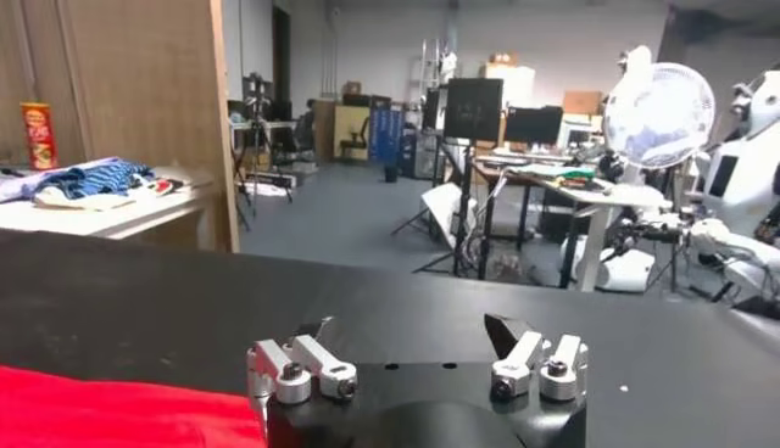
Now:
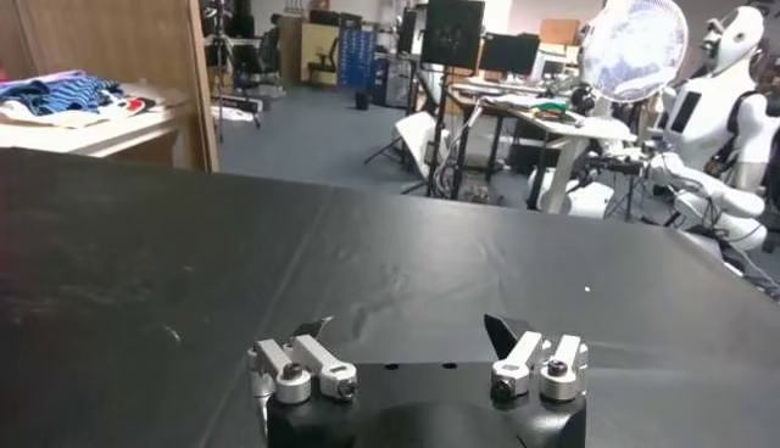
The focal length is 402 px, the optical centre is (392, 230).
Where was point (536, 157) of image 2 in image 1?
[567, 225]
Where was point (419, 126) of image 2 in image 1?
[446, 197]
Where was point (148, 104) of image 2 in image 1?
[175, 185]
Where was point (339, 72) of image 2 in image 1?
[370, 148]
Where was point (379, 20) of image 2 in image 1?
[407, 100]
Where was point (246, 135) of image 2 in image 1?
[278, 210]
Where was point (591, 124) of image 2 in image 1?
[621, 192]
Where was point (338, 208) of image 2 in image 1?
[343, 290]
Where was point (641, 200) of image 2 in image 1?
[687, 268]
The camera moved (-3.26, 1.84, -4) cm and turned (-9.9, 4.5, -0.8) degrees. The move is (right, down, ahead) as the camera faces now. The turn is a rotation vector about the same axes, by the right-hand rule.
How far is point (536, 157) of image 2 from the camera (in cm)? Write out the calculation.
Match in image 1: (567, 225)
Lens distortion: small
Corrected for the turn = (567, 225) rotated by (9.9, -4.5, 0.8) degrees = (534, 158)
Disparity in x = 534 - 536 = -2 px, too small to triangulate
Estimated depth ≈ 381.2 cm
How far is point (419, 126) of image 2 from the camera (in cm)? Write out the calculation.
Match in image 1: (446, 197)
Lens distortion: small
Corrected for the turn = (446, 197) rotated by (9.9, -4.5, 0.8) degrees = (416, 126)
Disparity in x = 416 - 419 = -3 px, too small to triangulate
Estimated depth ≈ 337.7 cm
